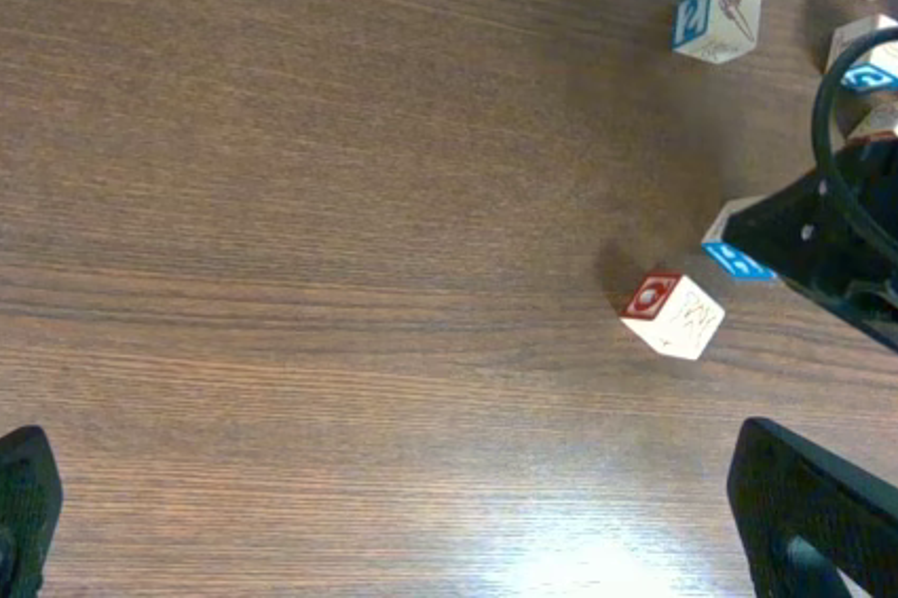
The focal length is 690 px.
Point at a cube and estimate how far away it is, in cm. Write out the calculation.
Pixel: (719, 9)
Opposite edges: (676, 13), (757, 30)
Span in the image = √((757 − 676)² + (30 − 13)²) = 83 px
True span ≈ 4.1 cm
Distance = focal length × true span / span in the image = 690 × 4.1 / 83 = 34.1 cm
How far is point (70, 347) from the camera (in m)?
0.28
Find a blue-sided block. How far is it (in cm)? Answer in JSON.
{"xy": [727, 263], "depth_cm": 36.4}
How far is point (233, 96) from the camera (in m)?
0.31
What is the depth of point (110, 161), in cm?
29.5
